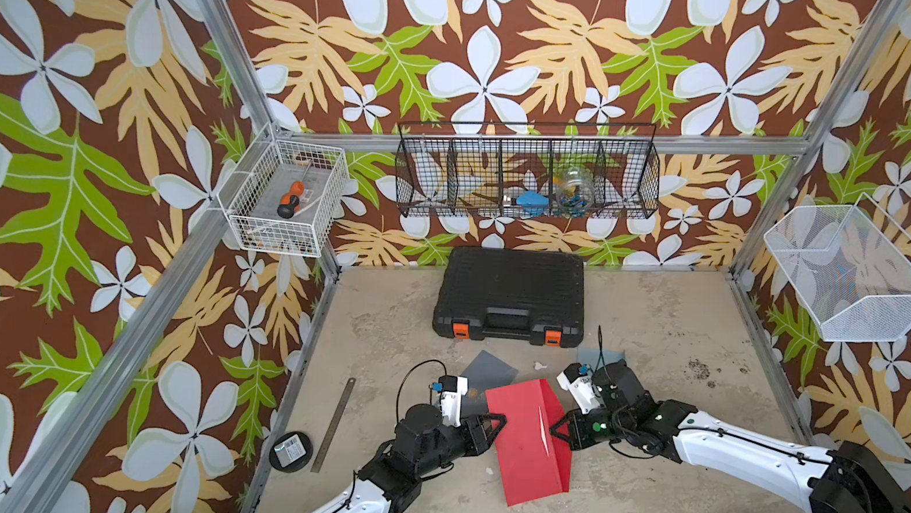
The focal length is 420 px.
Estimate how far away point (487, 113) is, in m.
0.913
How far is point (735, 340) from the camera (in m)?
1.088
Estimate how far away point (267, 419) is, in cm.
95.7
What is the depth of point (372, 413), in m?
0.965
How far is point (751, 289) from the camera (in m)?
1.221
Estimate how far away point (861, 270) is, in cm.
82.2
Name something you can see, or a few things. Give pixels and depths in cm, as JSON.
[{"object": "clear jar in basket", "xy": [575, 189], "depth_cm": 99.7}, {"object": "metal ruler", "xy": [326, 443], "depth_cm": 91.1}, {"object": "black wire basket", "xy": [476, 169], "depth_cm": 98.3}, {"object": "white wire basket", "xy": [283, 197], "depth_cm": 82.2}, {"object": "orange black screwdriver", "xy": [290, 203], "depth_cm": 80.8}, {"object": "black tool case", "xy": [526, 295], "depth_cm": 112.2}]
